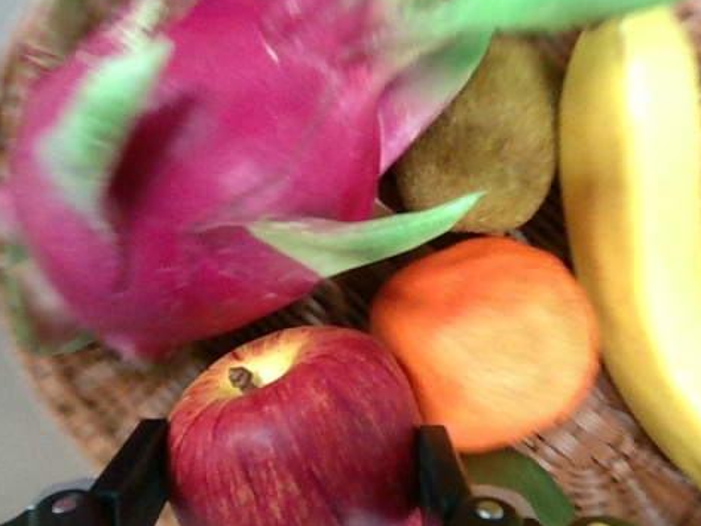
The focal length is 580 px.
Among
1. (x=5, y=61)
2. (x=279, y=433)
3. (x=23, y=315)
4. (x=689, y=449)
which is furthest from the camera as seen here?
(x=689, y=449)

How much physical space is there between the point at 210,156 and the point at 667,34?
13.1 cm

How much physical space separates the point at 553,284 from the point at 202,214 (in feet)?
0.35

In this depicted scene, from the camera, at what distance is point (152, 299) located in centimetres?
14.8

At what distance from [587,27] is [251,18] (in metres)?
0.10

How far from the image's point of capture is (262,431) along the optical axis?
128mm

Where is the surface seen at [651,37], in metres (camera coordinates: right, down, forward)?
(0.083, -0.062, 0.160)

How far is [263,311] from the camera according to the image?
168mm

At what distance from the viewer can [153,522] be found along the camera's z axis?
142 mm

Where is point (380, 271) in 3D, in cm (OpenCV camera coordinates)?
(1.2, 0.3, 23.2)

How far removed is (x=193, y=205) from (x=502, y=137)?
0.10 meters

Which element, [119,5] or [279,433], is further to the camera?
[119,5]

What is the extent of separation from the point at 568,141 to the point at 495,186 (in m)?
0.03

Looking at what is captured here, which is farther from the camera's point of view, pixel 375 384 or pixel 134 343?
pixel 134 343

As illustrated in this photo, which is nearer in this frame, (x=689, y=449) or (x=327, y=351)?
(x=327, y=351)

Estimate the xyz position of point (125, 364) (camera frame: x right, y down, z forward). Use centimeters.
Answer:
(-8.5, 3.8, 21.4)

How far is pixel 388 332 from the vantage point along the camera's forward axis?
0.18 meters

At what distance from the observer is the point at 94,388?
20.0cm

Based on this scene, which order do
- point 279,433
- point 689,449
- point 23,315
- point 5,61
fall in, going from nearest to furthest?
point 279,433 → point 23,315 → point 5,61 → point 689,449

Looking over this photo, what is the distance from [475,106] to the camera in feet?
0.59

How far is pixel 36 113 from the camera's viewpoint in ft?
0.47

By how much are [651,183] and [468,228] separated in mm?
57

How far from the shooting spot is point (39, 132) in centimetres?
13.8
